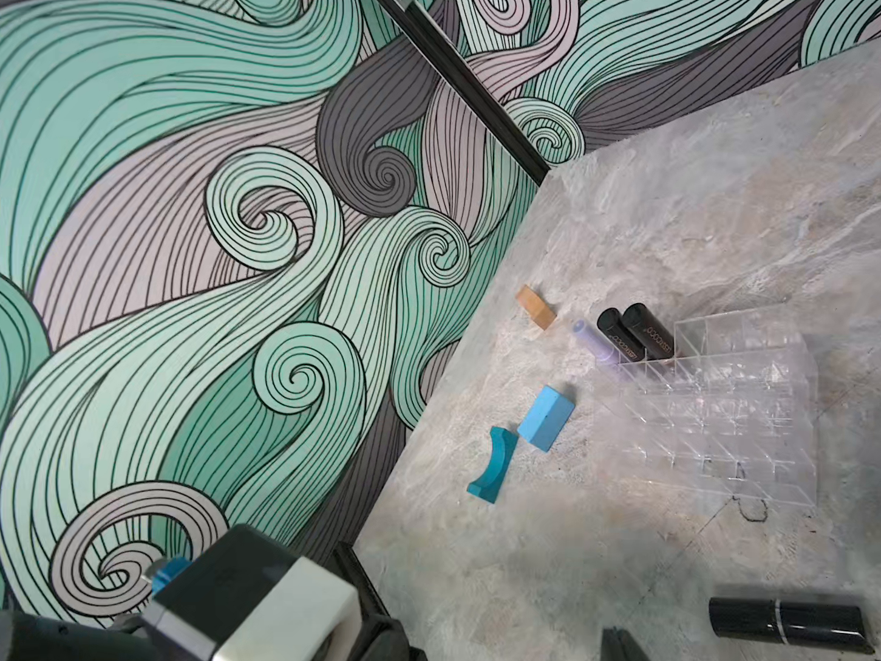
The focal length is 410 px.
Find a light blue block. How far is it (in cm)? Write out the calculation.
Position in the image: (549, 412)
Edges: (530, 443), (560, 395)
Span in pixels = sqrt((560 - 530)**2 + (443 - 395)**2) = 57 px
Real span ~ 5.3 cm
Depth = focal length * real span / span in pixels = 410 * 5.3 / 57 = 38.1 cm
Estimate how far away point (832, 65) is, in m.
0.37
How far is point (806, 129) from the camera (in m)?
0.36
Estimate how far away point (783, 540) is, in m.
0.25
